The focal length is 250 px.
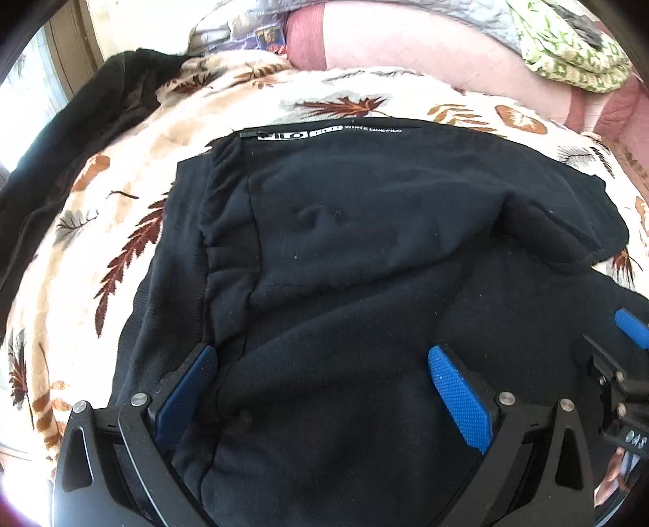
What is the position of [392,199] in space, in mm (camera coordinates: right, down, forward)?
(38, -39, 127)

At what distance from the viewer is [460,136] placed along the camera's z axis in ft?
0.651

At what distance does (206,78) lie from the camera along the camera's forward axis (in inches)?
13.90

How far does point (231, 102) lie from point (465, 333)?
14.53 inches

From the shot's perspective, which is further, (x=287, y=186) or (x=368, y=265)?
(x=287, y=186)

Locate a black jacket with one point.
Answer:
(81, 134)

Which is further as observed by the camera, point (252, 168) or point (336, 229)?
point (252, 168)

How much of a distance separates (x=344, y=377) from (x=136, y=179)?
0.806 feet

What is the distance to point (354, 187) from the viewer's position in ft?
0.466

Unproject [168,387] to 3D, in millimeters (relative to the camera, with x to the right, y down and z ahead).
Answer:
(-55, 41, 69)

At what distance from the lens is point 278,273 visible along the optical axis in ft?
0.401

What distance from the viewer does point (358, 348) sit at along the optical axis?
3.98 inches

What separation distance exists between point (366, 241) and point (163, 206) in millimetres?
168

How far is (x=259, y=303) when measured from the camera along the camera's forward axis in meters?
0.114

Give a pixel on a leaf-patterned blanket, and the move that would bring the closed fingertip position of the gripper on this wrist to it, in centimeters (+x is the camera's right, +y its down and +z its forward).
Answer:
(134, 194), offset (-17.6, -10.7, 4.4)

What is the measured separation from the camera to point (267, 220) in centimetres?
13.7

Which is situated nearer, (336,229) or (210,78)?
(336,229)

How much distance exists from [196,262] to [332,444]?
0.111 m

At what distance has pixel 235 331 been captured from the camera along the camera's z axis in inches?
4.22
